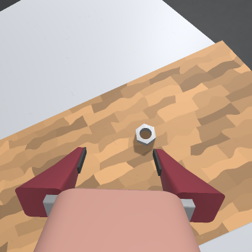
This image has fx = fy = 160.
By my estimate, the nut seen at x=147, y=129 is 225 millimetres from the camera.
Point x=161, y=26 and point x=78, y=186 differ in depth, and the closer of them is point x=78, y=186.
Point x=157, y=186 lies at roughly 207 millimetres from the camera.
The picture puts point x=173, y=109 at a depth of 241 millimetres.
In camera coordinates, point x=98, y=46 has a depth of 300 millimetres.
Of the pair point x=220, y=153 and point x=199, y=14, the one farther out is point x=199, y=14.
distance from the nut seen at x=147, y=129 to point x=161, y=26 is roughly 211 millimetres
